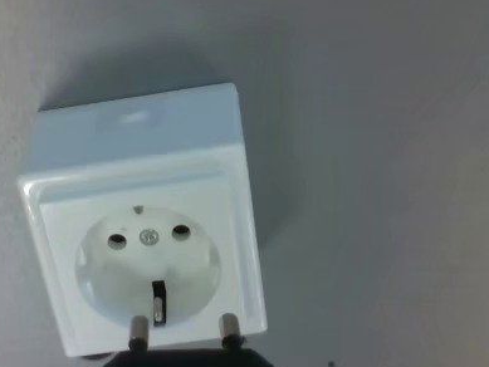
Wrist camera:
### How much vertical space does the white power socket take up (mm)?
It's 50 mm tall.

